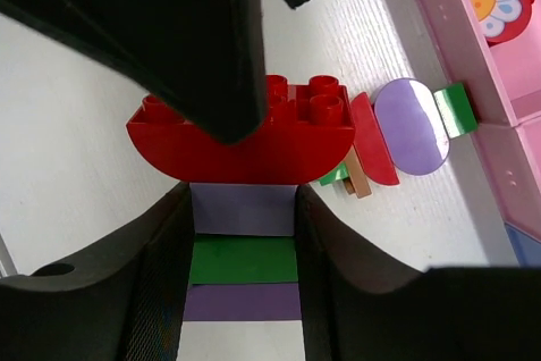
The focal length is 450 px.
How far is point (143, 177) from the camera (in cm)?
33.3
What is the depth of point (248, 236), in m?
0.143
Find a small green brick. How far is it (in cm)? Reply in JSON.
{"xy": [451, 99], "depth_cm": 27.9}
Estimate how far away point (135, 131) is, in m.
0.124
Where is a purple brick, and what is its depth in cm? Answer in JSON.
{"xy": [237, 210], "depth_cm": 13.6}
